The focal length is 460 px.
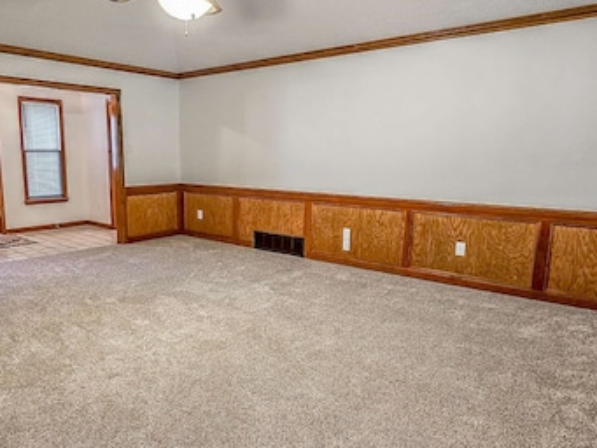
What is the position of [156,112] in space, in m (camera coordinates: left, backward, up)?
(1.95, -6.13, 1.51)

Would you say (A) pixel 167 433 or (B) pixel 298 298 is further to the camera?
(B) pixel 298 298

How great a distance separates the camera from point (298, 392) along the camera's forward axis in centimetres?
232

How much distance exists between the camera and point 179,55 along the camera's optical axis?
569 centimetres

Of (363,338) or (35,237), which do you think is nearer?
(363,338)

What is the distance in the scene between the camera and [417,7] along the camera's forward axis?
4.02 m

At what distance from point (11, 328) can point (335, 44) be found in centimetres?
389

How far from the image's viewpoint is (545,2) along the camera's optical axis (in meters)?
3.73

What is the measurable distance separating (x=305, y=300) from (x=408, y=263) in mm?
1351

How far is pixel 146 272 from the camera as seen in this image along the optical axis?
4.47 m

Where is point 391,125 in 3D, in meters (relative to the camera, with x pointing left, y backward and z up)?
(-0.87, -4.68, 0.96)

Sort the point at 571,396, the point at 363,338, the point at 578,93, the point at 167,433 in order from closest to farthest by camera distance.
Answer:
the point at 167,433 → the point at 571,396 → the point at 363,338 → the point at 578,93

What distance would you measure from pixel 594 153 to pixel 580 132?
0.62ft

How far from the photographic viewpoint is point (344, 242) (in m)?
5.07

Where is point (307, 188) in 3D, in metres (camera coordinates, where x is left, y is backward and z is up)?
(-0.07, -5.34, 0.41)

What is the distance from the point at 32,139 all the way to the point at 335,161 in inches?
185

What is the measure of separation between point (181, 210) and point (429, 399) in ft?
16.1

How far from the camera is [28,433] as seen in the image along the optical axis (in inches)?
72.5

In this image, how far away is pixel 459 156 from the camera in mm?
4366

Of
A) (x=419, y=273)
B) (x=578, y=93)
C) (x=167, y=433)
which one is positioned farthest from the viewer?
(x=419, y=273)

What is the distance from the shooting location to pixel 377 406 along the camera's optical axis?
225 centimetres

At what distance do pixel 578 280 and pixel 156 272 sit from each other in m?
3.62

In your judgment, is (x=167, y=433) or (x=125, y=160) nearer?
(x=167, y=433)
